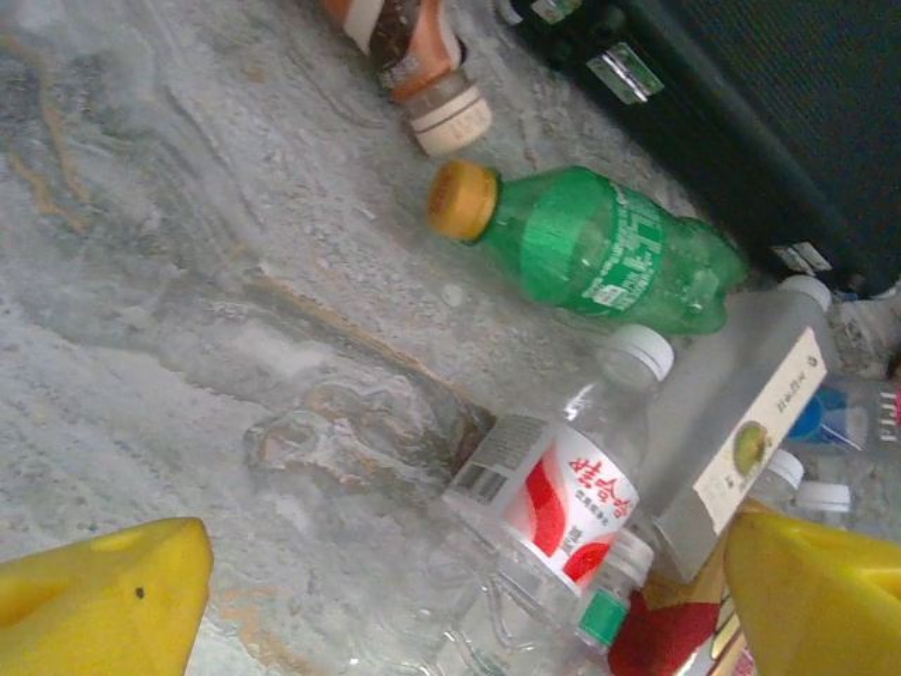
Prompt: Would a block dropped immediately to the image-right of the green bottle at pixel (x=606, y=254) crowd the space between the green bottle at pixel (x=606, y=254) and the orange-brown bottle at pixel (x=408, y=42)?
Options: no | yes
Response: no

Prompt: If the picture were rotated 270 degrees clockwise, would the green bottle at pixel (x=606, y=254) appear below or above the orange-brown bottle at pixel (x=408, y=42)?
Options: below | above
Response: above

